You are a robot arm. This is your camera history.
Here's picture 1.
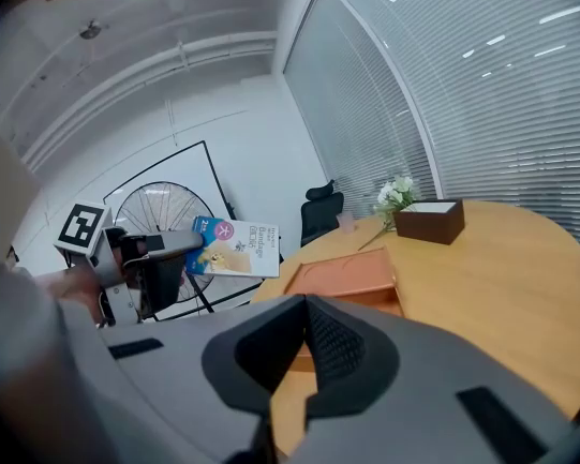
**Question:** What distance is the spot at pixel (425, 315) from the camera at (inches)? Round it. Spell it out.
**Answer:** nine inches

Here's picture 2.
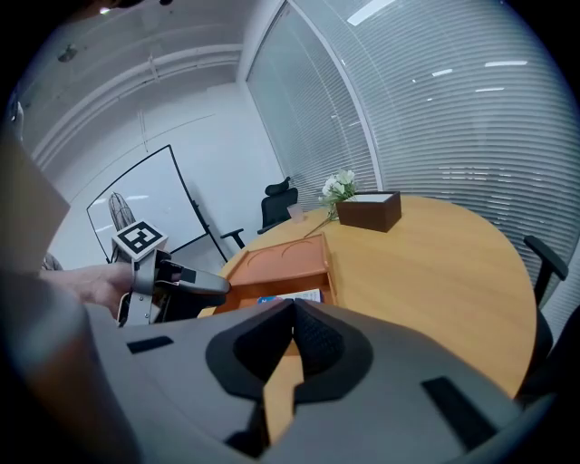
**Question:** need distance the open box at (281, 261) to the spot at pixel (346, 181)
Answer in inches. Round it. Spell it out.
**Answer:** sixteen inches

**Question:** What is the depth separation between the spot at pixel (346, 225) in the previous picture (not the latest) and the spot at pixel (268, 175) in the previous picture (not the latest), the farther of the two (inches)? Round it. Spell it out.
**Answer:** thirty-four inches

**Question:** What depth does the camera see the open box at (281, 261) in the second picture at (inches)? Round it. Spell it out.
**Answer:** twelve inches

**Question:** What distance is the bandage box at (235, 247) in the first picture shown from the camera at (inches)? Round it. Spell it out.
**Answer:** nine inches

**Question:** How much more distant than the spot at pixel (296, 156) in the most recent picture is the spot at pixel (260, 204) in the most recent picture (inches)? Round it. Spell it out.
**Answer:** fifteen inches

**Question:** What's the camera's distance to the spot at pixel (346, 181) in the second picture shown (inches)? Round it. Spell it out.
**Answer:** twenty inches

